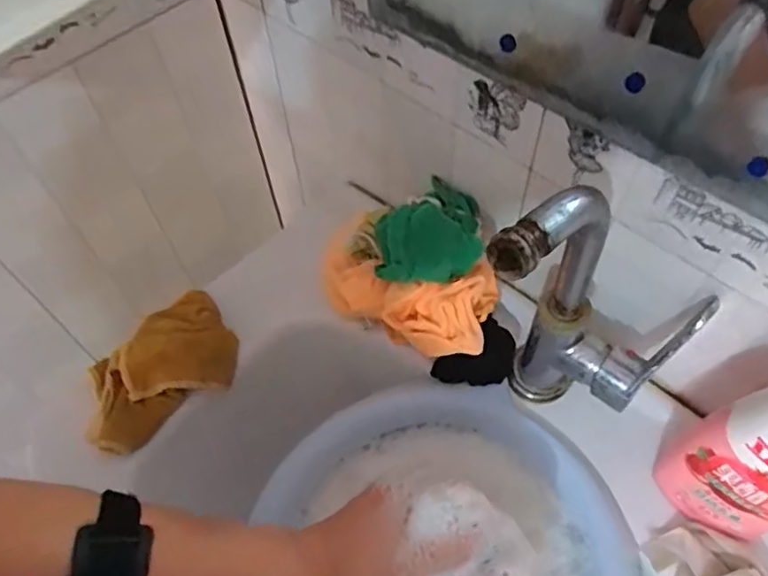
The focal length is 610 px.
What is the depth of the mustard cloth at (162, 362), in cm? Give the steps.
Endpoints: (88, 439), (236, 336)
True size ≈ 15.5 cm
Size in pixels = sqrt((236 - 88)^2 + (439 - 336)^2) = 180 px
Depth = focal length * true size / size in pixels = 610 * 15.5 / 180 = 52.5 cm
